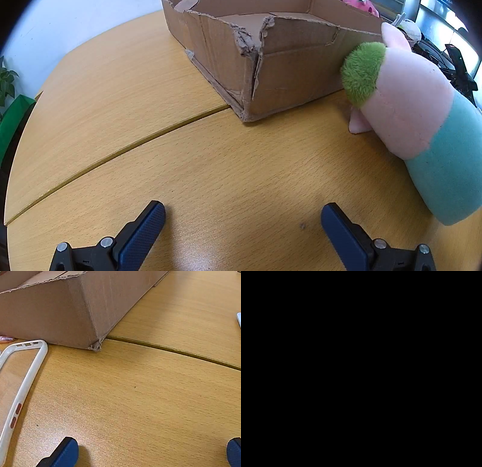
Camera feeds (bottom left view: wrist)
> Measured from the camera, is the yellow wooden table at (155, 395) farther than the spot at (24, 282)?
No.
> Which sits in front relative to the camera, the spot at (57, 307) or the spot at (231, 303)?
The spot at (57, 307).
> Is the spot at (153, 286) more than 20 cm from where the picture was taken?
Yes.
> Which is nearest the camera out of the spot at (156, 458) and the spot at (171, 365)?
The spot at (156, 458).
